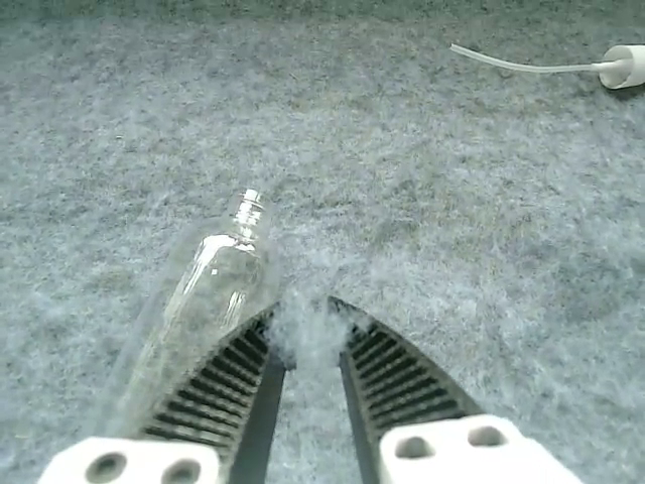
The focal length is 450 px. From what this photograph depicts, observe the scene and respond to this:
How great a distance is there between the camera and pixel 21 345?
6.72 inches

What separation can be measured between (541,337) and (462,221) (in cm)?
5.9

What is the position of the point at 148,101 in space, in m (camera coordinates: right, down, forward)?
(-0.089, -0.072, 0.234)

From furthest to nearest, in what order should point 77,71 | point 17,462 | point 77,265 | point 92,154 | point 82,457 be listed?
point 77,71 → point 92,154 → point 77,265 → point 17,462 → point 82,457

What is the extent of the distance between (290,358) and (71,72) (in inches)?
8.40

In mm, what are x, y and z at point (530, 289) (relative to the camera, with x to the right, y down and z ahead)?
(88, 20, 194)

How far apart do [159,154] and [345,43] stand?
12.8 centimetres

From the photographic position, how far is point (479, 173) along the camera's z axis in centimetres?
22.4

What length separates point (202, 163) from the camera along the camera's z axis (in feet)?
0.708

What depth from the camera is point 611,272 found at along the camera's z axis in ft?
0.659

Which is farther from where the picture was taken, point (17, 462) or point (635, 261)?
point (635, 261)

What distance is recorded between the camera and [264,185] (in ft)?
0.696

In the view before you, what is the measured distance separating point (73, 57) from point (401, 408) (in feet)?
0.838

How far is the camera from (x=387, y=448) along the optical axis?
0.075 meters

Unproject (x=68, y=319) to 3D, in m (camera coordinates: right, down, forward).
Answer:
(-0.098, 0.030, 0.176)

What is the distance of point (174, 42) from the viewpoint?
0.258 meters

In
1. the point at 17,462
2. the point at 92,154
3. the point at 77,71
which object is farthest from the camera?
the point at 77,71

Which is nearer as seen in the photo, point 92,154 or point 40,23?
point 92,154

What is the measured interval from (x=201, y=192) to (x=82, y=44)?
4.91 inches

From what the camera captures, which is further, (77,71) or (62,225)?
(77,71)

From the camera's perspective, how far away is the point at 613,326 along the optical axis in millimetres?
188

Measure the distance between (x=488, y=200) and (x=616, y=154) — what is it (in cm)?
8.1

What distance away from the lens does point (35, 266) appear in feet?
0.611
